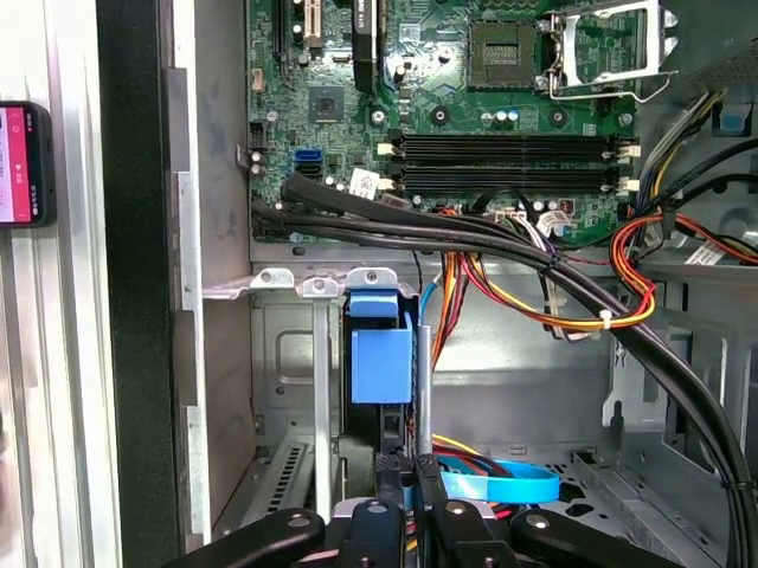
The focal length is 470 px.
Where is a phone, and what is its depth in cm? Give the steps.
Pixel: (27, 180)
Opposite edges: (27, 102), (27, 226)
Size in the image = 226 - 102 = 124 px
Real size ~ 7.9 cm
Distance = focal length * real size / size in the image = 470 * 7.9 / 124 = 29.9 cm
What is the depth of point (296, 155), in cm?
28.9
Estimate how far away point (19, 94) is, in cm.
30.5
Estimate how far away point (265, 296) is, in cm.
31.5
